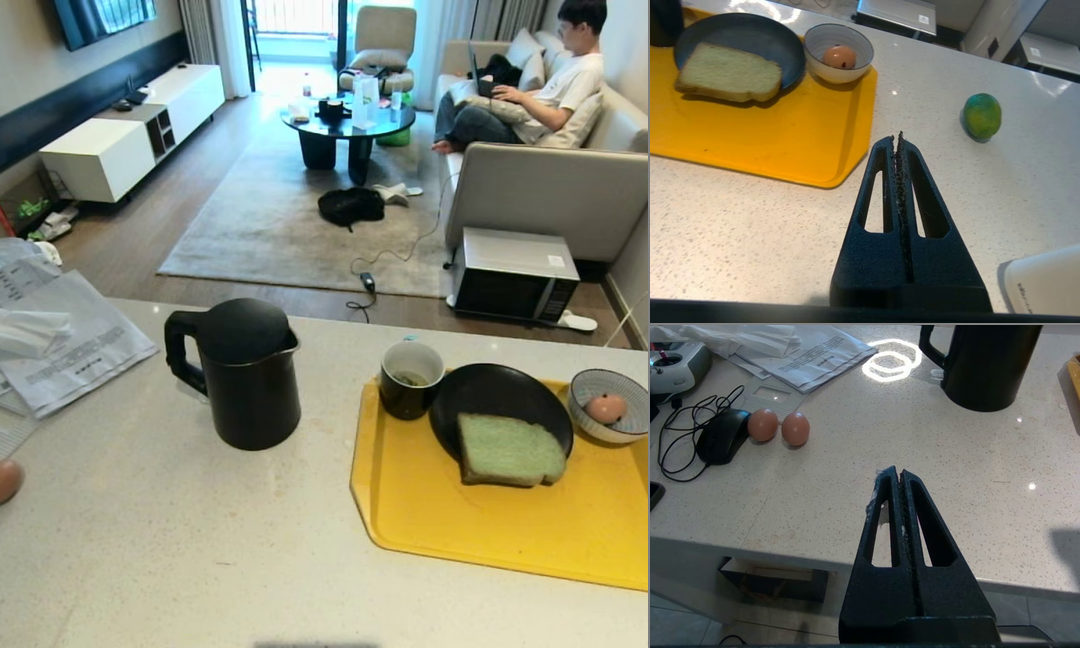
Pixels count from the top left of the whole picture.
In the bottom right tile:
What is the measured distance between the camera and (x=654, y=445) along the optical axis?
49.9 cm

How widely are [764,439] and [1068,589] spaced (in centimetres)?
46.9

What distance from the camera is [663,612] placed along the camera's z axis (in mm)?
1243

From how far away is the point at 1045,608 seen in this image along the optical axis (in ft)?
3.582

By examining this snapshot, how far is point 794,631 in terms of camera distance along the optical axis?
1171 millimetres

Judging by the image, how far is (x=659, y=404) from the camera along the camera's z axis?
0.551m

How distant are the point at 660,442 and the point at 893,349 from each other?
1.624 ft

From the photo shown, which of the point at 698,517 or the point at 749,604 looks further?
the point at 749,604

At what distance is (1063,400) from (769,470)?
1.764 ft

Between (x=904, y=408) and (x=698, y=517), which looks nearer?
(x=698, y=517)

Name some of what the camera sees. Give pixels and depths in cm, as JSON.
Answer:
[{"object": "black kettle", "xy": [983, 365], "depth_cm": 45.8}]

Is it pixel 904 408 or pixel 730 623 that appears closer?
pixel 904 408

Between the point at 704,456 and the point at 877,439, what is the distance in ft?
0.898

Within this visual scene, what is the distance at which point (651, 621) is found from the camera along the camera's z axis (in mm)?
1222

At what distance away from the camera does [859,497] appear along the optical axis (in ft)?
1.369

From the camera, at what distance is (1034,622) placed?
1.063 m

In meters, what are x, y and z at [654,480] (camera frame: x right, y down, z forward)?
(-0.326, -0.009, 0.455)

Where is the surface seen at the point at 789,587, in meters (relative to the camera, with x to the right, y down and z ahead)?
(-0.286, 0.379, 1.092)
